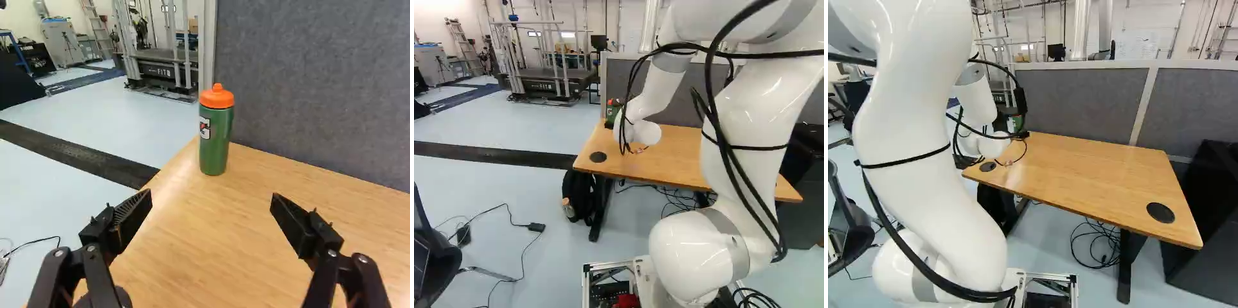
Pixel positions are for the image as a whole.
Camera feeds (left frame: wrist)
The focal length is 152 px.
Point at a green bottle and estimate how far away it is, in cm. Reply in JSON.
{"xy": [216, 137], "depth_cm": 33.7}
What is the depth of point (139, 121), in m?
2.07
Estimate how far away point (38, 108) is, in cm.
228.7
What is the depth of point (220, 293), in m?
0.24
